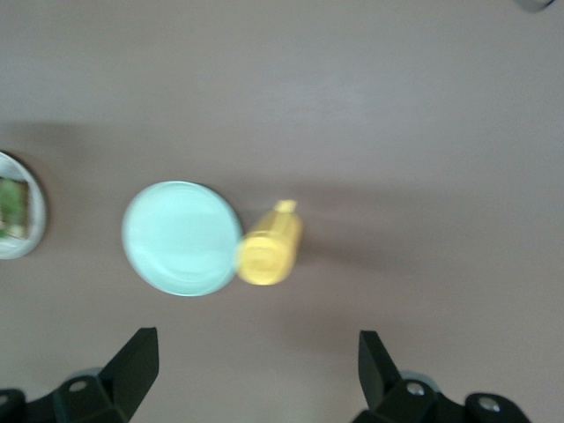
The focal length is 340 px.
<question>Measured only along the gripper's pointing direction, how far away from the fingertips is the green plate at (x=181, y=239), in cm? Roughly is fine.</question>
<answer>42 centimetres</answer>
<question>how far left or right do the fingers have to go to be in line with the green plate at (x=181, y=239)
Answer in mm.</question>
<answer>left by 159 millimetres</answer>
